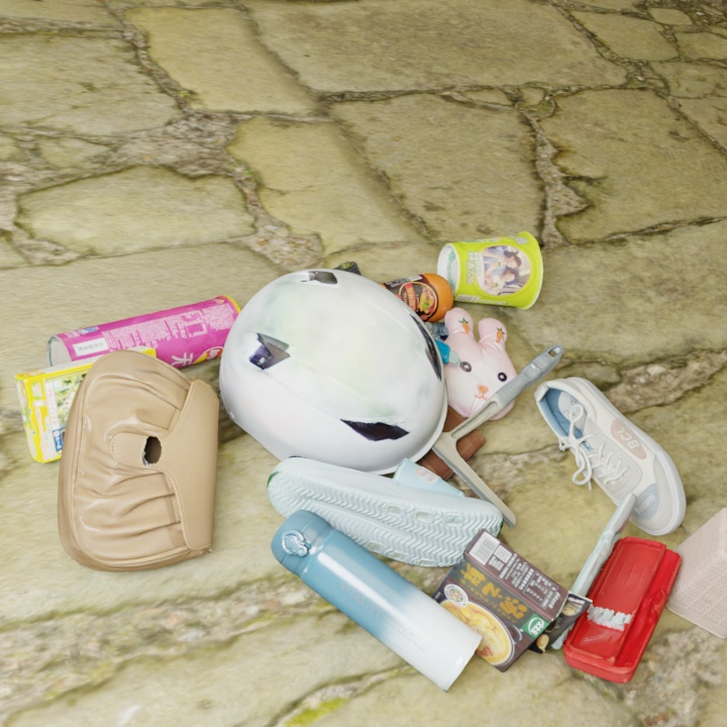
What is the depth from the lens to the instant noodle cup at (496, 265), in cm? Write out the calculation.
Edge pixels: (436, 270), (543, 270)
Actual size across the line of sight ≈ 15.1 cm
Size in the image = 543 − 436 = 107 px
Focal length ≈ 930 px
Depth = focal length × actual size / size in the image = 930 × 15.1 / 107 = 131.2 cm
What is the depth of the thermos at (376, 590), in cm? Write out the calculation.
Edge pixels: (281, 526), (466, 666)
Actual size across the line of sight ≈ 22.5 cm
Size in the image = √((466 − 281)² + (666 − 526)²) = 232 px
Depth = focal length × actual size / size in the image = 930 × 22.5 / 232 = 90.2 cm
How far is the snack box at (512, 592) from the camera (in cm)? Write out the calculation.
Edge pixels: (451, 568), (555, 641)
Actual size across the line of sight ≈ 12.5 cm
Size in the image = √((555 − 451)² + (641 − 568)²) = 127 px
Depth = focal length × actual size / size in the image = 930 × 12.5 / 127 = 91.5 cm
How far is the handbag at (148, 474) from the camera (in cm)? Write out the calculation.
Edge pixels: (137, 351), (137, 571)
Actual size across the line of sight ≈ 20.6 cm
Size in the image = 571 − 351 = 220 px
Depth = focal length × actual size / size in the image = 930 × 20.6 / 220 = 87.1 cm
